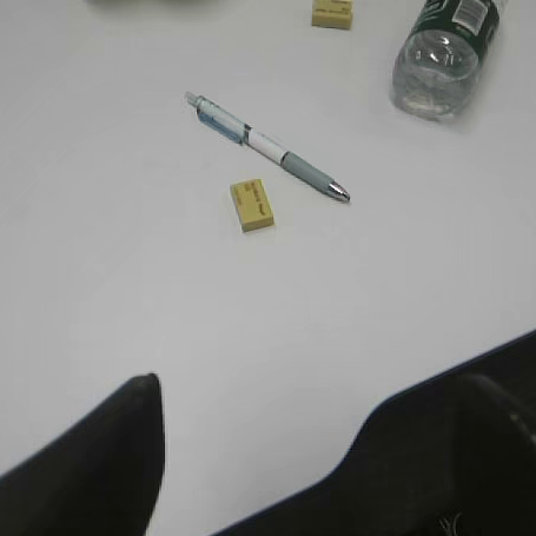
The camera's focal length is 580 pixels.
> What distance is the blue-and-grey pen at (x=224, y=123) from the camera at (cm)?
Maybe 42 centimeters.
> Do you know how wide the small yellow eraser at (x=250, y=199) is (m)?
Best guess: 0.02 meters.
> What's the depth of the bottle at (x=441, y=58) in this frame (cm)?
Roughly 40 centimeters from the viewpoint.
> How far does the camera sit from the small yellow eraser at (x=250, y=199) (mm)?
Its depth is about 382 millimeters.
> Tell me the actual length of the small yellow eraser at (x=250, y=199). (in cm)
I'd guess 3 centimeters.
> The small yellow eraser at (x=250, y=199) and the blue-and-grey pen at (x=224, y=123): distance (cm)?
Close to 7 centimeters.
